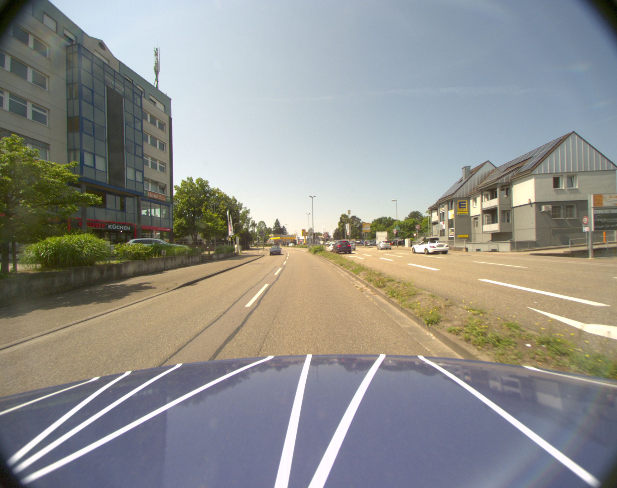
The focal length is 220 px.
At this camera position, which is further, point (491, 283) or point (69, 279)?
point (69, 279)

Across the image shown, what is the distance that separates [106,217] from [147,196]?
5768 millimetres

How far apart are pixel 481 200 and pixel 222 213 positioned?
6028 centimetres

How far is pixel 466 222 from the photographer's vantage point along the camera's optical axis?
33.7 m

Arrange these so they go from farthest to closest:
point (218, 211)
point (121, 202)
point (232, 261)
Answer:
point (218, 211) > point (121, 202) > point (232, 261)

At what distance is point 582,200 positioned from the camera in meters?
22.6

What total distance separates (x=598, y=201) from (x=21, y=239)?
2760 centimetres

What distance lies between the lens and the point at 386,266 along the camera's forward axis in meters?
13.2

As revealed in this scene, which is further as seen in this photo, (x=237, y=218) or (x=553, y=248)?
(x=237, y=218)

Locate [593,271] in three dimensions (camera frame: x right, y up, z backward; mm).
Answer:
(11054, -995, -8441)

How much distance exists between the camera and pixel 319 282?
9.07 meters

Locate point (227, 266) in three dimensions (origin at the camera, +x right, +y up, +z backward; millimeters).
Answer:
(-6486, -1536, -17091)

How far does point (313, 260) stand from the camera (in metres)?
19.9

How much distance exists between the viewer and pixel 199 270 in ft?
48.8

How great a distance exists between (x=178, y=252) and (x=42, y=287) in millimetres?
8736

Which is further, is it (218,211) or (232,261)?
(218,211)

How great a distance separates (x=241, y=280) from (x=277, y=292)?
3740mm

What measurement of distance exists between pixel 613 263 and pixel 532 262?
311 cm

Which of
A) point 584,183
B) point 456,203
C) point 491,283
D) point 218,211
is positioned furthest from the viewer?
point 218,211

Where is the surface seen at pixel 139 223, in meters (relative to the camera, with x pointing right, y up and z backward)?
(-20.03, 2.66, -25.46)

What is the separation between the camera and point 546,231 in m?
23.1

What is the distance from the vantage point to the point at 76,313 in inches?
232

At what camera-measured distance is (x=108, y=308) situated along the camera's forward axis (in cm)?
622
